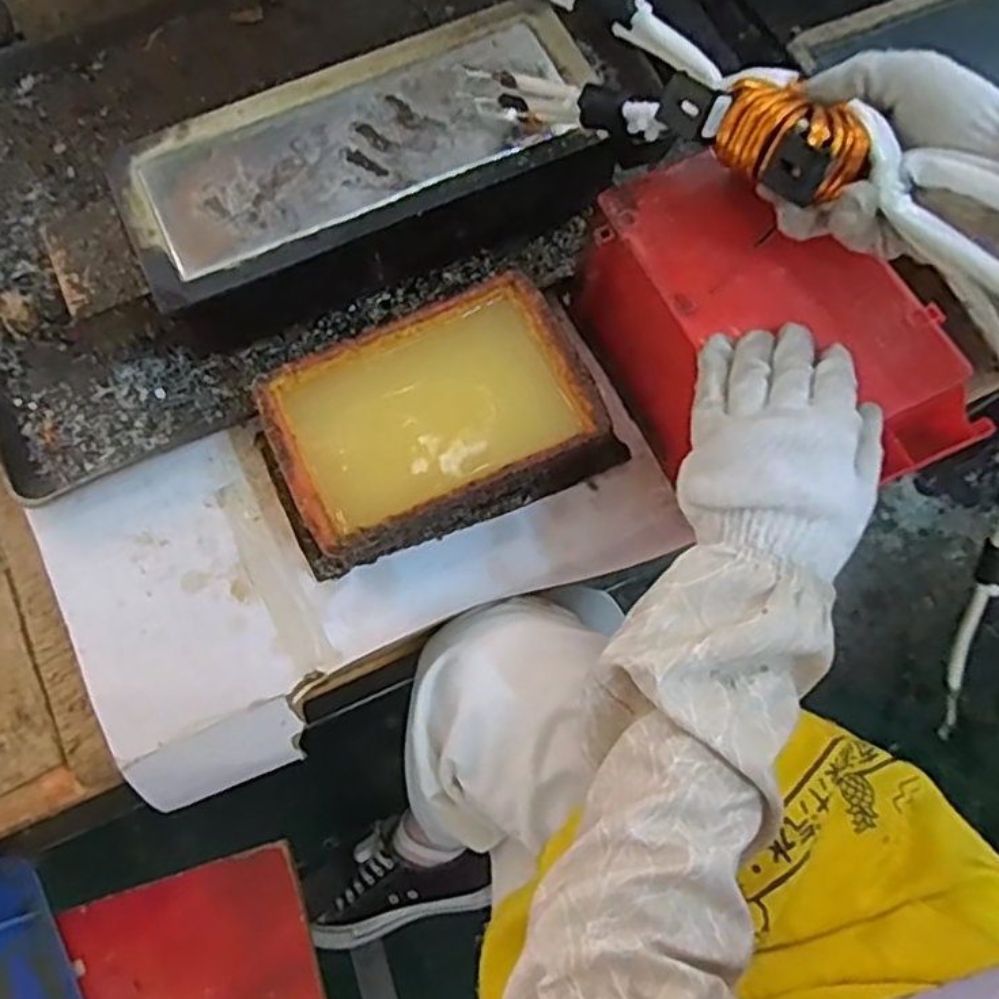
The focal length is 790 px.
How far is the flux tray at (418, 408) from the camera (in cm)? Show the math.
Endpoints: (277, 489), (582, 362)
Real size ≈ 22.3 cm
Apparent size = √((582 - 277)² + (489 - 362)²) = 330 px
Distance from the camera = focal length × real size / apparent size = 790 × 22.3 / 330 = 53.4 cm
